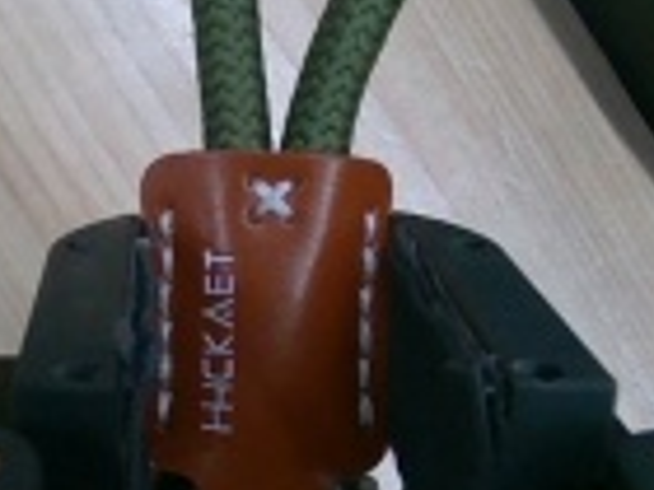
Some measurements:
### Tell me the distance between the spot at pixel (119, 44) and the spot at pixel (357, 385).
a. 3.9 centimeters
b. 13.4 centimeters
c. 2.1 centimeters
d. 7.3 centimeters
b

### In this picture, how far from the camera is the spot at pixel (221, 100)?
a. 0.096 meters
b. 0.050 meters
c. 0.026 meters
a

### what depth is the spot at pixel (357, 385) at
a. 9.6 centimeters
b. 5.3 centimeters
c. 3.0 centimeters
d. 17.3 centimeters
a

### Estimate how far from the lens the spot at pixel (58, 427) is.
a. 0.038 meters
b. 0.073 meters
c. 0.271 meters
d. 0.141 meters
b

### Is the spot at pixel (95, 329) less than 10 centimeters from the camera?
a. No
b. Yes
b

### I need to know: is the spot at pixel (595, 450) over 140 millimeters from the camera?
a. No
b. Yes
a

